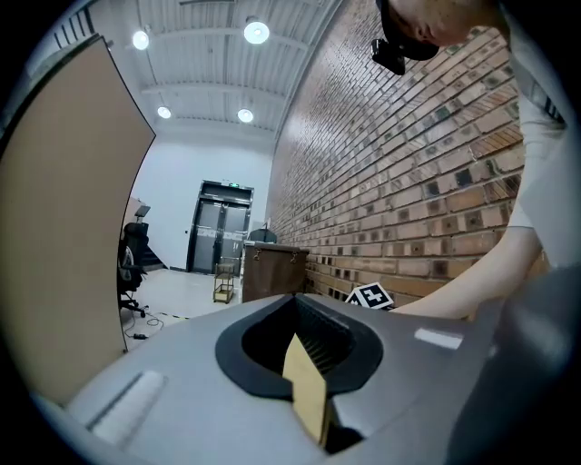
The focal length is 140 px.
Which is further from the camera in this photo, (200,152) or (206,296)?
(200,152)

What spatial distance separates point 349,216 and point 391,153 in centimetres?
35.6

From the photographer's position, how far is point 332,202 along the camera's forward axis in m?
0.84

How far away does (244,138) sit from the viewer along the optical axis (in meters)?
4.53

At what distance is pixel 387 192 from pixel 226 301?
8.748 feet

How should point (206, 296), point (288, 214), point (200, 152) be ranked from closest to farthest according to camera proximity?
point (288, 214) → point (206, 296) → point (200, 152)

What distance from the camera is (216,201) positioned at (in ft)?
13.45

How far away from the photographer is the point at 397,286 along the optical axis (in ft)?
1.24

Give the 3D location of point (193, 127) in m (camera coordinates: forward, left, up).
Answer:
(3.852, 3.726, 3.916)

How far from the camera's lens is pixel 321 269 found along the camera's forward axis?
85.8cm

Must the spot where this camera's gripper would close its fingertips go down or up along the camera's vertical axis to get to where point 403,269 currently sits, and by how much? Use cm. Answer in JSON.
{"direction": "down", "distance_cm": 7.9}

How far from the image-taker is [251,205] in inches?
174.05

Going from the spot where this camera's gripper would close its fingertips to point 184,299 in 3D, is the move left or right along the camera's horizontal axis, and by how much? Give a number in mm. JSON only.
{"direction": "left", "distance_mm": 1805}

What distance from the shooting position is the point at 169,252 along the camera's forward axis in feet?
10.98

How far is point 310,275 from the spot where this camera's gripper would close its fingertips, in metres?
0.93

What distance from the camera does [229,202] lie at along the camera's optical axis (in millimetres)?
4244

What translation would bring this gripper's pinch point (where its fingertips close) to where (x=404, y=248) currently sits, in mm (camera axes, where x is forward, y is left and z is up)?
(269, -371, -10)

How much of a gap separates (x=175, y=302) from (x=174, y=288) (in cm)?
72.6

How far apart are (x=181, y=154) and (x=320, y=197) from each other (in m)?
5.42

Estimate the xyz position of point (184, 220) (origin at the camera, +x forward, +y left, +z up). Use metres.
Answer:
(3.630, 3.306, 0.290)

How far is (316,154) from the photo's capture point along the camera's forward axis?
115.8 cm

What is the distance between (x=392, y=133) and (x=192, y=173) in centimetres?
523.7

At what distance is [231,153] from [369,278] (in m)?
5.41

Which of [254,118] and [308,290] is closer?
[308,290]

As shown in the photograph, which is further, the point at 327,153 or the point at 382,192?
the point at 327,153

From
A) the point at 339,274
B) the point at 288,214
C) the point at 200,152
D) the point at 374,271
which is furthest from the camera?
the point at 200,152

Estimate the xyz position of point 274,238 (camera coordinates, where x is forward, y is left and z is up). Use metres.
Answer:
(2.237, 0.272, -0.146)
